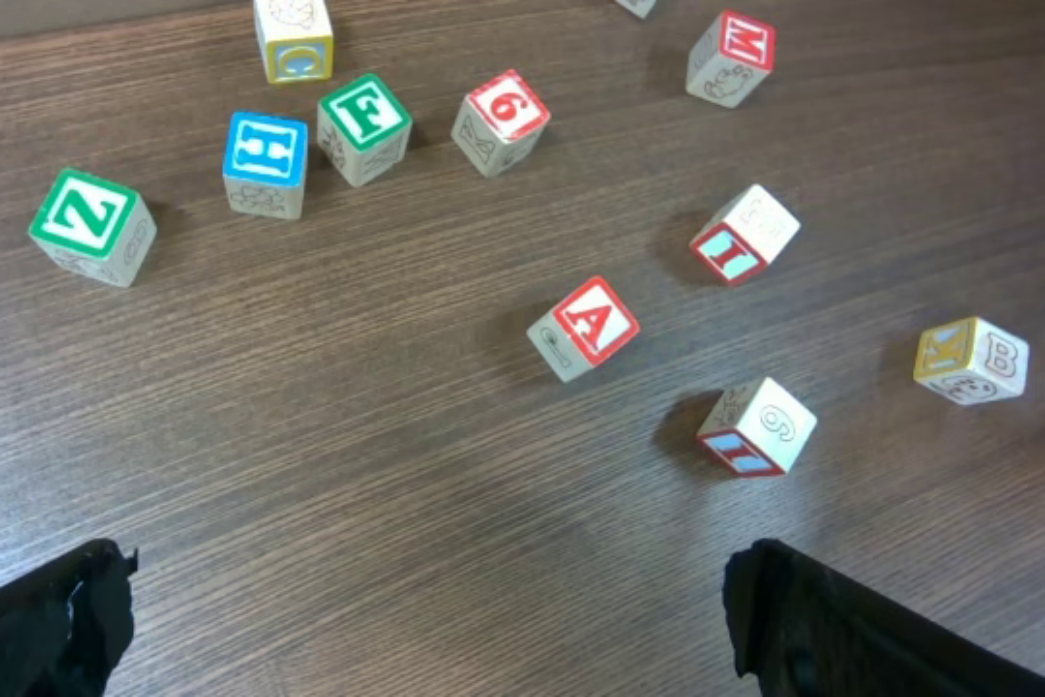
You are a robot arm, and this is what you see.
Q: Which way would a fan aimed from the yellow-faced cube at column 295, row 57 at the red-faced cube at column 502, row 117 push the air, left or right as seen by the camera?
A: Right.
Q: Bucketing x into two bins where bin 0 is the right half, which does the green-faced cube at column 364, row 117 fall in, column 0 or column 1?
A: Column 1.
Q: If the gripper is at the image centre, which way, left or right, must it move in the image to get away from the yellow-faced cube at column 295, row 57?
A: Right.
Q: Someone sees this photo directly on a screen. Which half, left or right, should they look at to find the green-faced cube at column 364, row 117?
A: Left.
